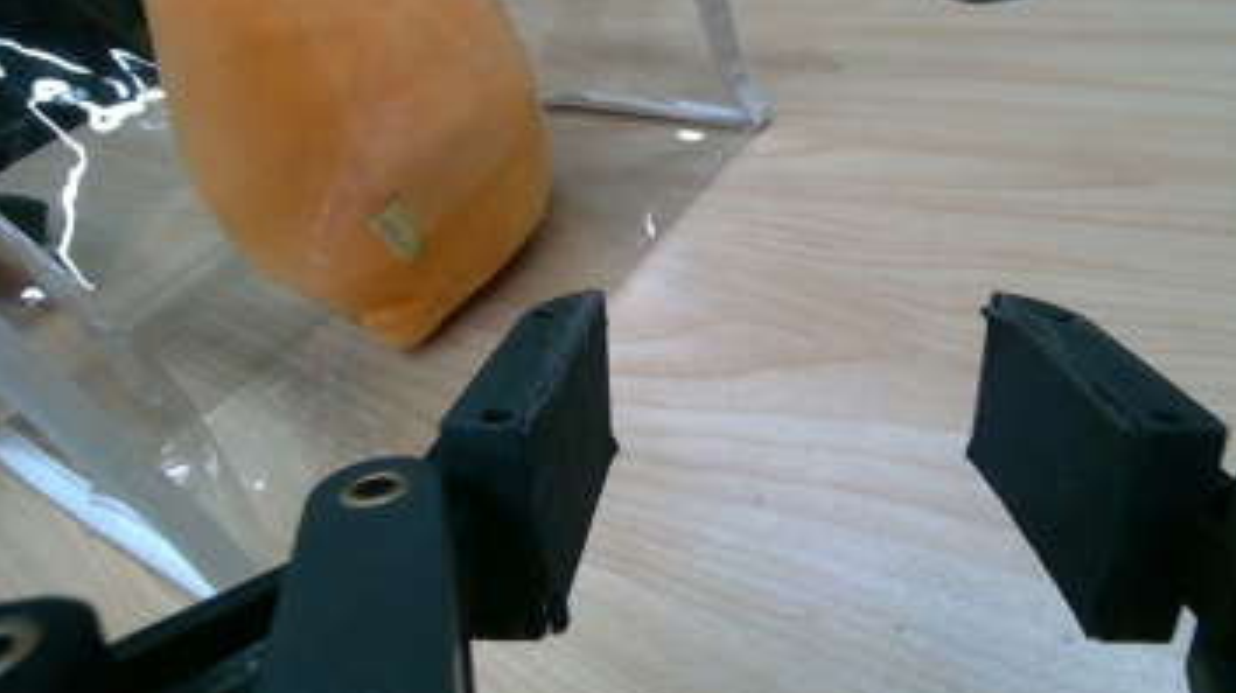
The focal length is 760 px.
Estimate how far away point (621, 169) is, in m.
0.316
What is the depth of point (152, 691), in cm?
6.2
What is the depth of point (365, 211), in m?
0.216
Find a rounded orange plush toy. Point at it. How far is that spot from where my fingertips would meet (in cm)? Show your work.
Where the fingertips would meet: pixel (794, 369), depth ≈ 11.2 cm
Rounded orange plush toy: pixel (344, 71), depth ≈ 20.2 cm
Ahead = object depth - fingertip depth = 20.2 - 11.2 = 9.0 cm
Right of the fingertips ≈ -11.3 cm
Down from the fingertips ≈ -7.4 cm
Straight-line distance = sqrt(ahead^2 + right^2 + down^2) = sqrt(9.0^2 + (-11.3)^2 + (-7.4)^2) = 16.2 cm
